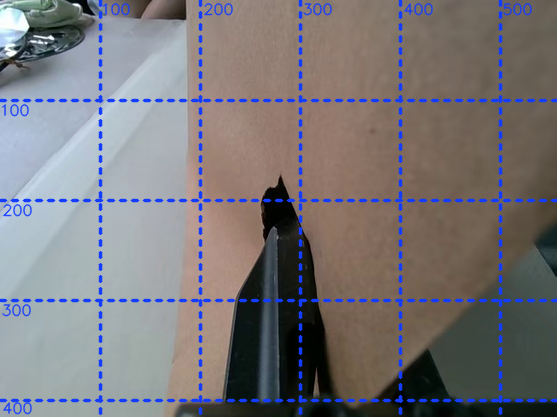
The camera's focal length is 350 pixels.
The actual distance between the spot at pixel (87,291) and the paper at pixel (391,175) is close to 21 centimetres.
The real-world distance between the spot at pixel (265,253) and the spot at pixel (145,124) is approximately 31 centimetres.
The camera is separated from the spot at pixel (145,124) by 34 centimetres.
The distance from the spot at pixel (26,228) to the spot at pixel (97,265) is 7 centimetres.
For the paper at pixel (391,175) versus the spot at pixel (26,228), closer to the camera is the paper at pixel (391,175).
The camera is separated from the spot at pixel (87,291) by 21 centimetres.
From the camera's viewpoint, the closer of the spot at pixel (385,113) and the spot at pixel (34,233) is the spot at pixel (385,113).
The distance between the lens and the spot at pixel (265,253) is 7 centimetres.
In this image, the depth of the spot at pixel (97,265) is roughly 22 centimetres.
